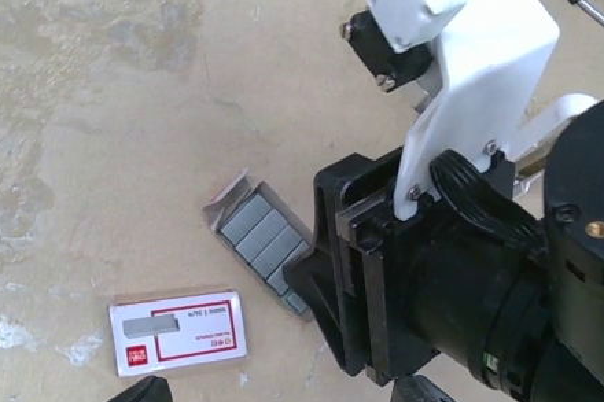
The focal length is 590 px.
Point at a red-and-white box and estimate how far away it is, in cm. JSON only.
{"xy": [175, 332], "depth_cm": 30.9}
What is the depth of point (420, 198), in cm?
20.4
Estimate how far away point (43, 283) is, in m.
0.301
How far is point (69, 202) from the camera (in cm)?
31.1
